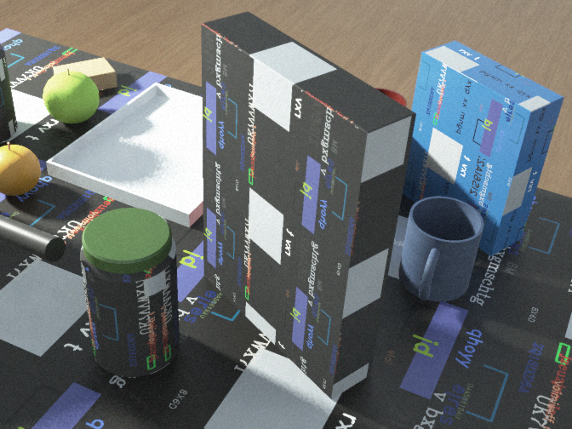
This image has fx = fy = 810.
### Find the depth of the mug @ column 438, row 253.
82.2 centimeters

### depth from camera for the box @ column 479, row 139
88.4 centimeters

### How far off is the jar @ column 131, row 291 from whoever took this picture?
69.4 centimeters

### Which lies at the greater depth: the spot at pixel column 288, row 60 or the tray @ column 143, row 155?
the tray @ column 143, row 155

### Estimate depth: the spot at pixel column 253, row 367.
78.4 centimeters

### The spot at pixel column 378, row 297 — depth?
71.3 centimeters

